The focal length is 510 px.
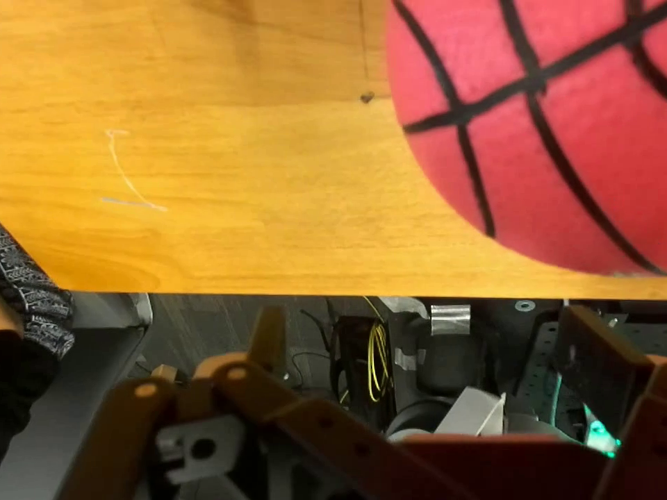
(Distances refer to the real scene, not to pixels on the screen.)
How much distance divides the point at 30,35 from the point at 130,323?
102.8cm

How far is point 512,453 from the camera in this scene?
93mm

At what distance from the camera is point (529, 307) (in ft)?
1.65

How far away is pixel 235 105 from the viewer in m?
0.22

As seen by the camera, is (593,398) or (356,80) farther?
(356,80)

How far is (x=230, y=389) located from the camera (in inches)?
4.30

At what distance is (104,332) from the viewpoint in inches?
44.20

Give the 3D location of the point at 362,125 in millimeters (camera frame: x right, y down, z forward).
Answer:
(13, -55, 225)

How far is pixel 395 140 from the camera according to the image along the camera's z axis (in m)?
0.23

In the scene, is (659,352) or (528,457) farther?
(659,352)

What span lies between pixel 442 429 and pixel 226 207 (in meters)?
0.31

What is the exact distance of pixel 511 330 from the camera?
53.8 cm

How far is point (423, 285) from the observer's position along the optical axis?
31.0 centimetres

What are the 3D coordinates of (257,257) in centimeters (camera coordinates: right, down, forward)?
(-4.6, 0.4, 30.5)

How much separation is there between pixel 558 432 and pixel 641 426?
18.89 inches

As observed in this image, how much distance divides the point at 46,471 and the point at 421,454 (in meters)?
0.95

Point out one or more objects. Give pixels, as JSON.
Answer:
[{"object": "ball", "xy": [588, 139]}]

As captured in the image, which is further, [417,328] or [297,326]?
[297,326]
